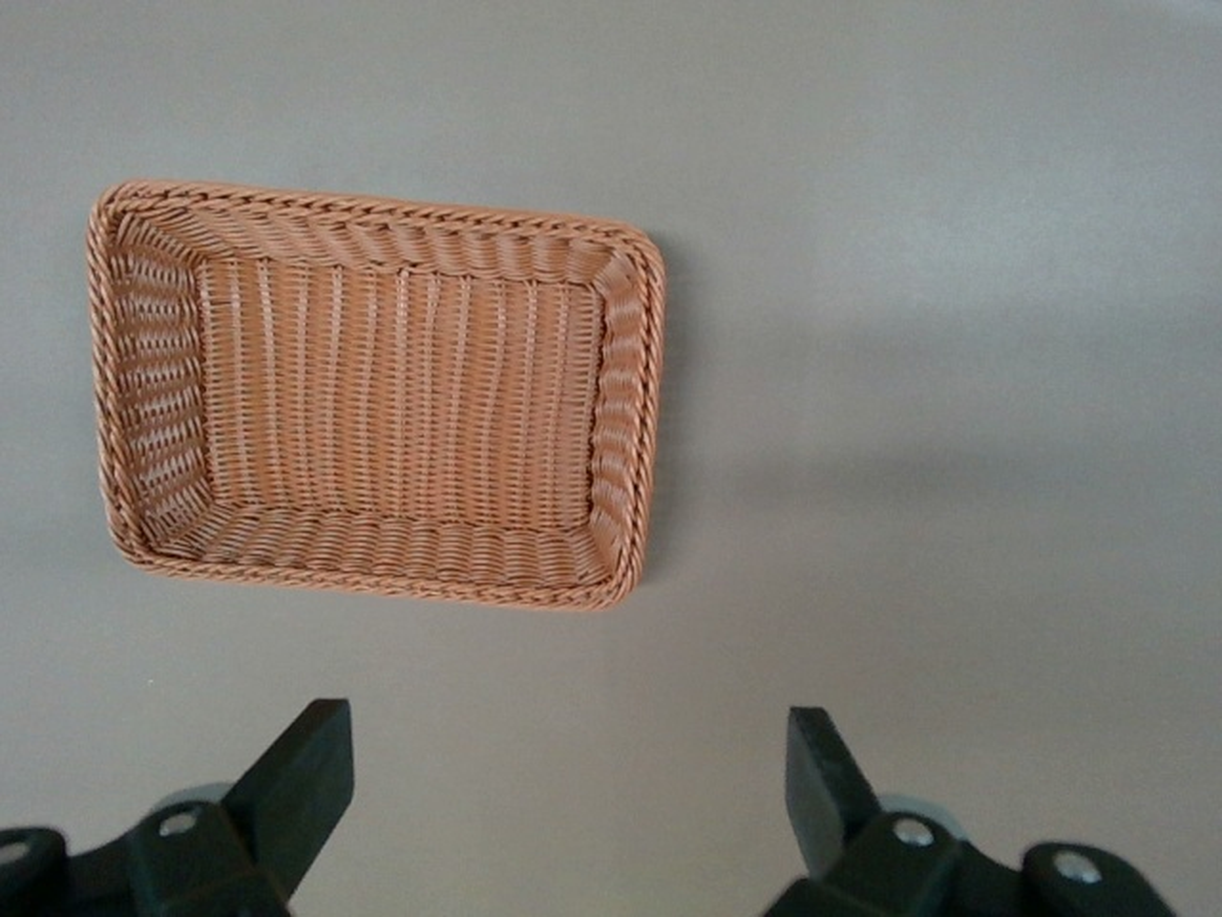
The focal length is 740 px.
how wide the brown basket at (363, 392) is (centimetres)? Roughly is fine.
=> 25 centimetres
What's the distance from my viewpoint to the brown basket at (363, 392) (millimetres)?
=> 512 millimetres
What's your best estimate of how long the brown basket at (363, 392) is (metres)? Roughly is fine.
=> 0.35 metres
